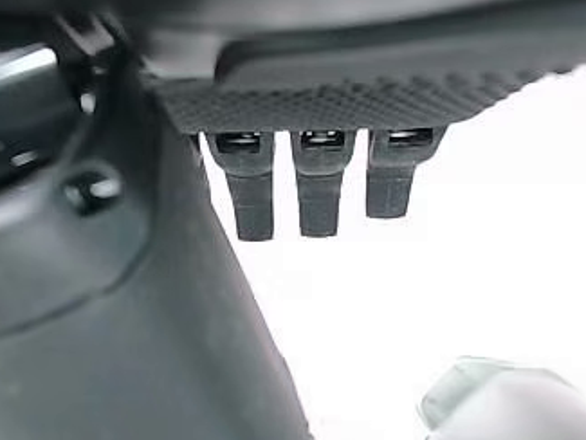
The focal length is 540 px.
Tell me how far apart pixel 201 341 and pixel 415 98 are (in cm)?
4.3

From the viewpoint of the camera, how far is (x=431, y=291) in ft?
1.717

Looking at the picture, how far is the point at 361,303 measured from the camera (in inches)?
21.29

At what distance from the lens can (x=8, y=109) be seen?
0.052 m

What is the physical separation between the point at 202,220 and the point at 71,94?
0.79 inches

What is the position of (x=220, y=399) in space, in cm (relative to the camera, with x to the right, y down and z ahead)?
(-0.8, 2.1, 6.2)

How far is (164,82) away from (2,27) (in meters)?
0.019

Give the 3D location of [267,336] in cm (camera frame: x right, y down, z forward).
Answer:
(-0.3, 1.6, 7.3)

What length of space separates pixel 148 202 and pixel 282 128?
37 mm

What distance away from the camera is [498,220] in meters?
0.521

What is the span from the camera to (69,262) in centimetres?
5.0

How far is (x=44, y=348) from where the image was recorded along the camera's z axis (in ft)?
0.169

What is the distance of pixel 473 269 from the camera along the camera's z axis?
51.7cm

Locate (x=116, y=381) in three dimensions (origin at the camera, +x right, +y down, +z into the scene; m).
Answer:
(-0.019, 0.017, 0.055)

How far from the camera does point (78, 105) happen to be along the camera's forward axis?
5.4 cm

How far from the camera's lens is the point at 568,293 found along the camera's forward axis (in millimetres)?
489

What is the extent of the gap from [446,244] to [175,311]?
0.498 meters

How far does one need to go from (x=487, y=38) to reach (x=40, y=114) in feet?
0.150
